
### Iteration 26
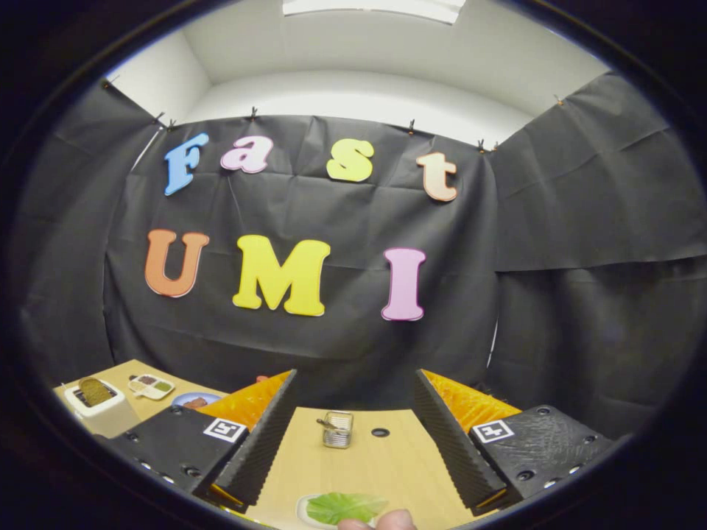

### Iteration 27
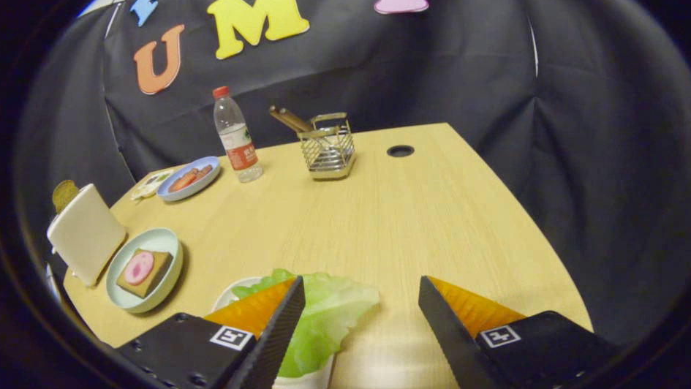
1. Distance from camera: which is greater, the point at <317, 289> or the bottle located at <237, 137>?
The bottle located at <237, 137>.
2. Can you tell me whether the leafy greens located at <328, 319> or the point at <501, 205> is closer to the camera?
The leafy greens located at <328, 319>.
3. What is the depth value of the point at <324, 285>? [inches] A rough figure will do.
8 inches.
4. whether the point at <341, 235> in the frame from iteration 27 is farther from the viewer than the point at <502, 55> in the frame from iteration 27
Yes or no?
No.
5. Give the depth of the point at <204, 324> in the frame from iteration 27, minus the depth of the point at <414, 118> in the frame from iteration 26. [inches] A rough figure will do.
-37 inches.
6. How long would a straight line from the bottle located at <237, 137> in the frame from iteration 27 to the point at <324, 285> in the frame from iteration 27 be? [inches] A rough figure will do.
16 inches.
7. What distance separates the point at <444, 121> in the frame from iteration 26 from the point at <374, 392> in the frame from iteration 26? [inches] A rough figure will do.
64 inches.
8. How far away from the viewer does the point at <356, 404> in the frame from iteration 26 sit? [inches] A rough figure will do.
33 inches.
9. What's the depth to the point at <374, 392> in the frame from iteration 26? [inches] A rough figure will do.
34 inches.
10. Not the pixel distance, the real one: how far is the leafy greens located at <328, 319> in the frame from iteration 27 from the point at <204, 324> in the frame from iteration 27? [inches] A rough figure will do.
5 inches.
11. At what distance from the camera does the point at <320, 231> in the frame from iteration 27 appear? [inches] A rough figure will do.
12 inches.
